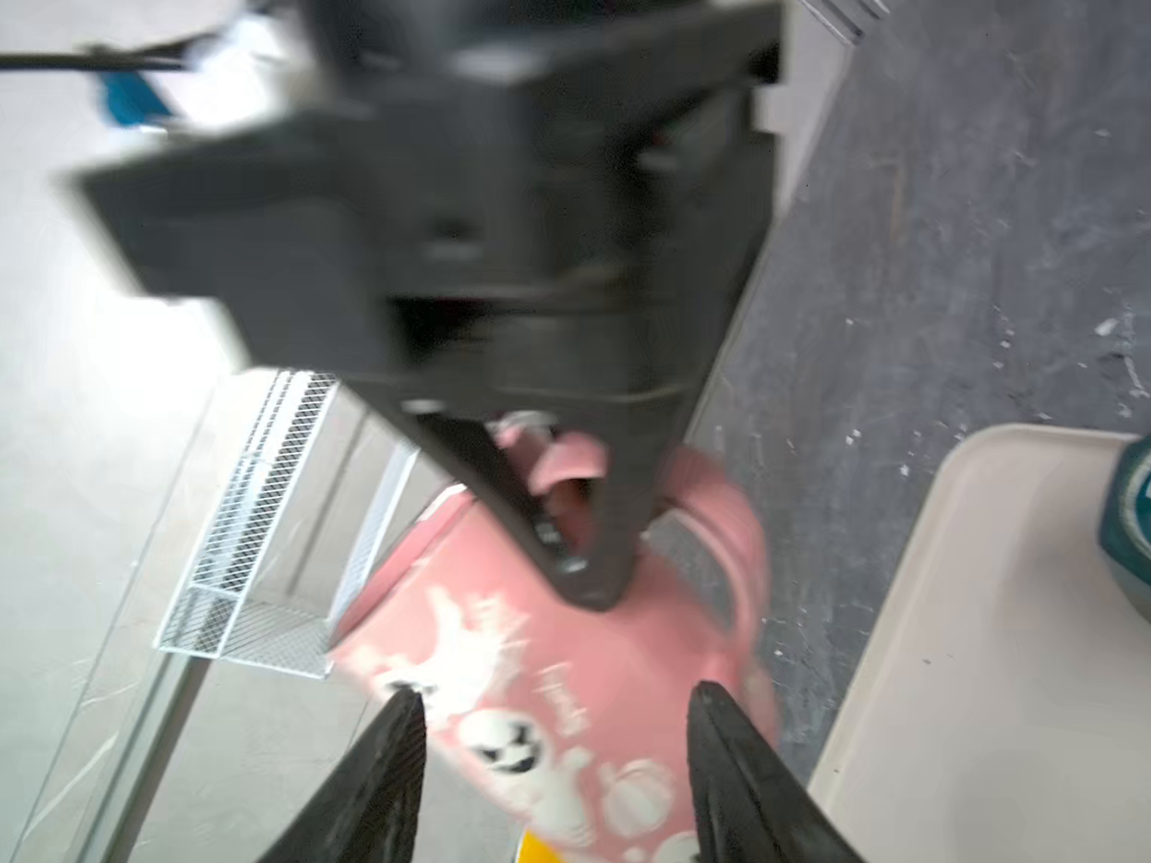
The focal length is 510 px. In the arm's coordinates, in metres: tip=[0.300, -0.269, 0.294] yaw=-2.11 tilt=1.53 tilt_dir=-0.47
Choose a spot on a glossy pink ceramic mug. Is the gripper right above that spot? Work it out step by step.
Glossy pink ceramic mug: pixel (558, 688)
Where the gripper would land: right of the picture
Error right in the picture ≈ -0.012 m
Error up in the picture ≈ 0.016 m
Picture right, in the arm's axes = (cos(yaw), sin(yaw)) = (cos(-2.11), sin(-2.11)) = (-0.513, -0.858)
Picture up, in the arm's axes = (-sin(yaw), cos(yaw)) = (0.858, -0.513)
Move = error right × picture right + error up × picture up = -0.012 × (-0.513, -0.858) + 0.016 × (0.858, -0.513) = (0.020, 0.002) m
New position = tip + move = (0.300, -0.269) + (0.020, 0.002) = (0.320, -0.267) m
Length of the move = √(0.020² + 0.002²) = 0.02010 m
Lined up (within 0.02 m)? 0.02010 ≥ 0.02, so no
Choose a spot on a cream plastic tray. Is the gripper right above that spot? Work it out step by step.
Cream plastic tray: pixel (1047, 763)
Where the gripper would land: right of the picture
Error right in the picture ≈ -0.014 m
Error up in the picture ≈ 0.068 m
Picture right, in the arm's axes = (cos(yaw), sin(yaw)) = (cos(-2.11), sin(-2.11)) = (-0.513, -0.858)
Picture up, in the arm's axes = (-sin(yaw), cos(yaw)) = (0.858, -0.513)
Move = error right × picture right + error up × picture up = -0.014 × (-0.513, -0.858) + 0.068 × (0.858, -0.513) = (0.066, -0.023) m
New position = tip + move = (0.300, -0.269) + (0.066, -0.023) = (0.366, -0.292) m
Length of the move = √(0.066² + (-0.023)²) = 0.070 m
Lined up (within 0.02 m)? 0.070 ≥ 0.02, so no
